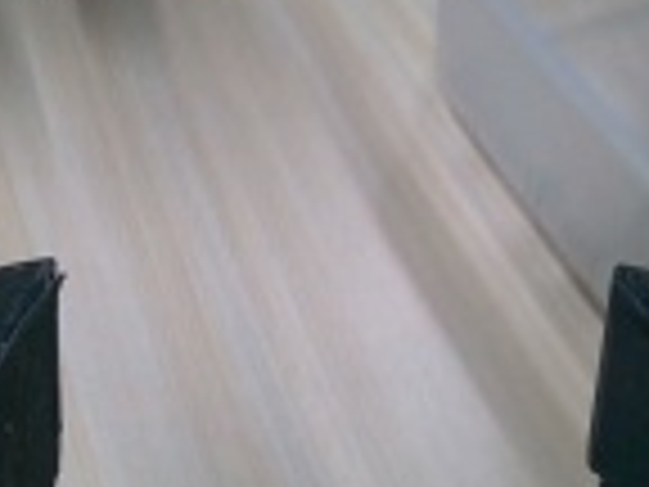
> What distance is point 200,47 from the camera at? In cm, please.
Estimated at 25.5 cm.
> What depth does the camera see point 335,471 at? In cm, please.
It's about 18.7 cm away.
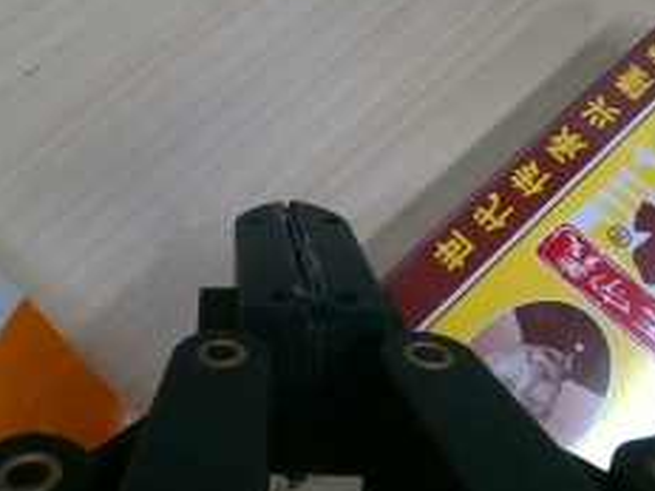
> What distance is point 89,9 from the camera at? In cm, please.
Estimated at 15.6 cm.
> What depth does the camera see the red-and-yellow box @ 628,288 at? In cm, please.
It's about 12.0 cm away.
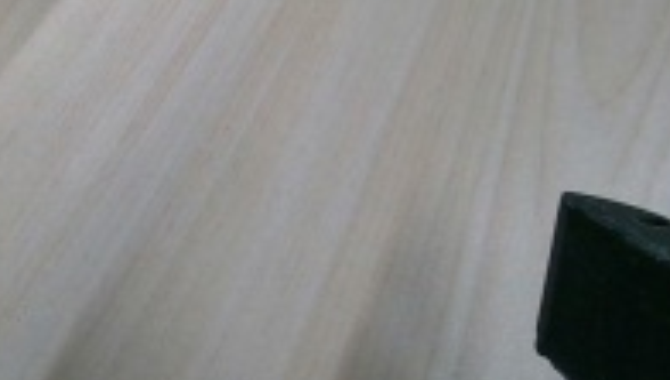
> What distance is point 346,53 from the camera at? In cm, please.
Estimated at 16.0 cm.
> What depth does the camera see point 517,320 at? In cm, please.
It's about 14.0 cm away.
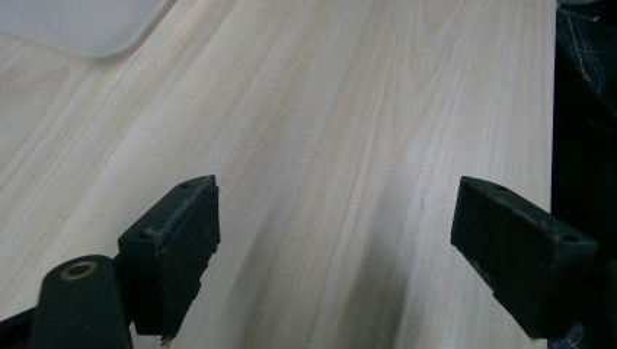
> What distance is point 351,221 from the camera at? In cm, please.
Estimated at 13.3 cm.
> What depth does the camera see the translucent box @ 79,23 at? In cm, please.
It's about 16.5 cm away.
